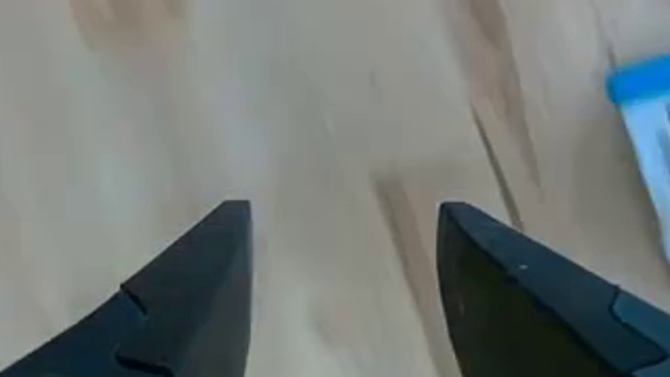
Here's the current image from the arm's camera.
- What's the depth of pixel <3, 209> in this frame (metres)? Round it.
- 0.25 metres.
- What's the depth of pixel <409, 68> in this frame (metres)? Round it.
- 0.26 metres.
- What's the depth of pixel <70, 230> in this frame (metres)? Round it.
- 0.25 metres.
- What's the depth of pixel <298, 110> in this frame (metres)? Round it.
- 0.26 metres.
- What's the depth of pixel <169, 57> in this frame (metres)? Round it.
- 0.25 metres.
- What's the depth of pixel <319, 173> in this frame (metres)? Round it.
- 0.26 metres.
